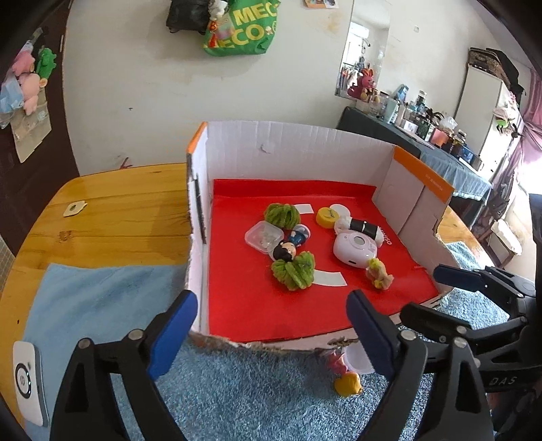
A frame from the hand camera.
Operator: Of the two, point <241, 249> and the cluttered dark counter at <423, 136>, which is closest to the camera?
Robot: Point <241, 249>
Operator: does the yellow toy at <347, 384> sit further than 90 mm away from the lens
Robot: Yep
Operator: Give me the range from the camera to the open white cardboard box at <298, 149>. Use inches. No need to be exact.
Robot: 10 in
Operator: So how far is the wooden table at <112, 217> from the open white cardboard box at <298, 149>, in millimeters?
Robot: 280 mm
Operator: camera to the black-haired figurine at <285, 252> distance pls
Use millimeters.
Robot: 192 mm
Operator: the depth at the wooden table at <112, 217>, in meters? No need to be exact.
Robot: 0.24 m
